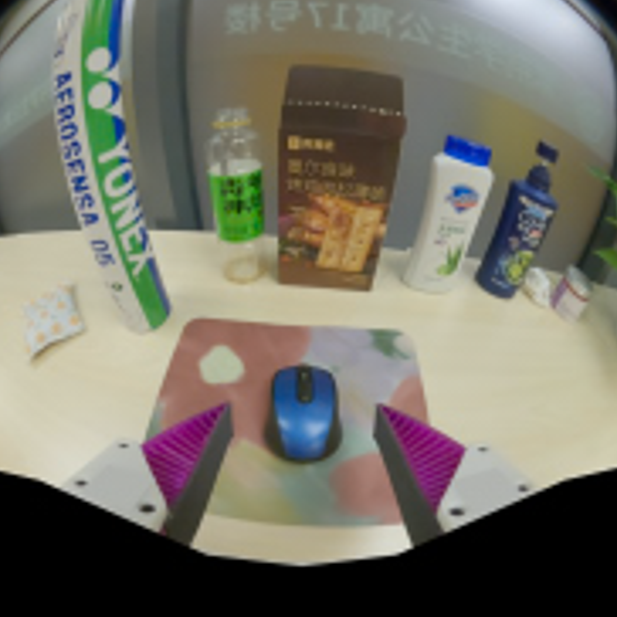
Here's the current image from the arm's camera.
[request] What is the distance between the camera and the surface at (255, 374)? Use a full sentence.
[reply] The range from the camera to the surface at (255, 374) is 27.9 cm.
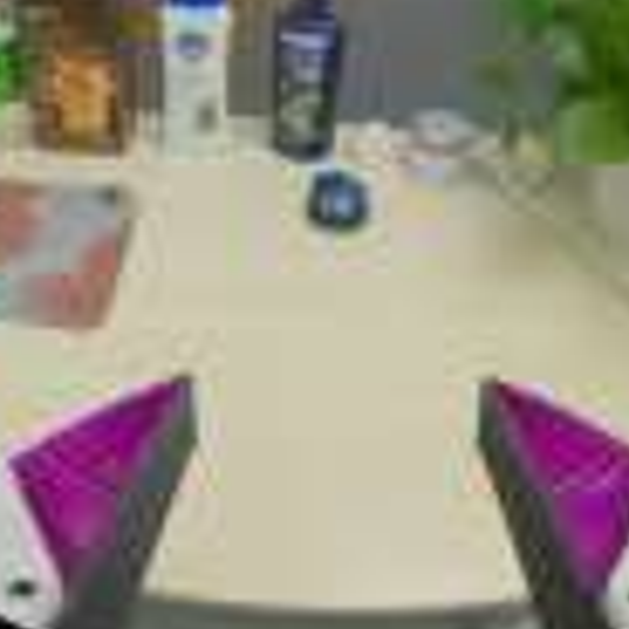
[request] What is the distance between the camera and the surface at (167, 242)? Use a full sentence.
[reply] The range from the camera to the surface at (167, 242) is 57.9 cm.
